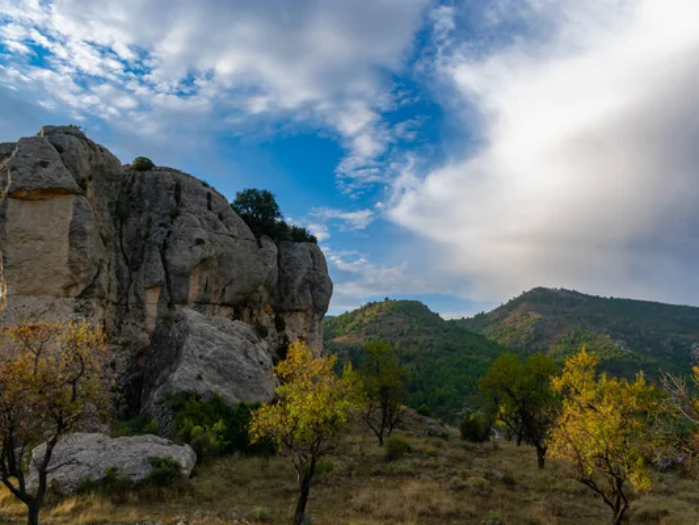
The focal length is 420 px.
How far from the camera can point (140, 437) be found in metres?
23.1

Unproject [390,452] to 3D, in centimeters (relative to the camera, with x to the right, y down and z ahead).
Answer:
(295, 1389, 3104)

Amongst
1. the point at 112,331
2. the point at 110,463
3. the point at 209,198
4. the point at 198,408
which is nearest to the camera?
the point at 110,463

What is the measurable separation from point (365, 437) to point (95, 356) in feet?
99.2

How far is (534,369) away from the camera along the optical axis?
3717cm

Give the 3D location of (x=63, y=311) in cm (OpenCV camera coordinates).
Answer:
(-2069, 356, 3021)

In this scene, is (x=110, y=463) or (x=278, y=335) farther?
(x=278, y=335)

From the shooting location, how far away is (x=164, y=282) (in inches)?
1469

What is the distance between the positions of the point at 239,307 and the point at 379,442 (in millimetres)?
19247

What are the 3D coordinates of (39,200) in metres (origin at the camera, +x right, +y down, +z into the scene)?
(-22.32, -4.48, 30.09)

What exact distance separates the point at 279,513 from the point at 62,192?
89.8ft

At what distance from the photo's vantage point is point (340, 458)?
2918 cm

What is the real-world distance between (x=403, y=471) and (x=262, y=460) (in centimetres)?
894

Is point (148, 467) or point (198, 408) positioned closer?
point (148, 467)

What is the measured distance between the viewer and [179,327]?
111ft

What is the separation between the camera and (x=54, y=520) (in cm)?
1510

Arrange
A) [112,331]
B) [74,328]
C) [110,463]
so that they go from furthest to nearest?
[112,331] → [110,463] → [74,328]

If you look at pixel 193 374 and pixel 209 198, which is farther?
pixel 209 198

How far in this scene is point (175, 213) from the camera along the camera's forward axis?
3968cm

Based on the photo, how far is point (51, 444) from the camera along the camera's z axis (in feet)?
45.2

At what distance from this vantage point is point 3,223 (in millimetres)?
29164

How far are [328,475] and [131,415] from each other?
17734 millimetres

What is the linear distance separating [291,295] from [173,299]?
15.3m
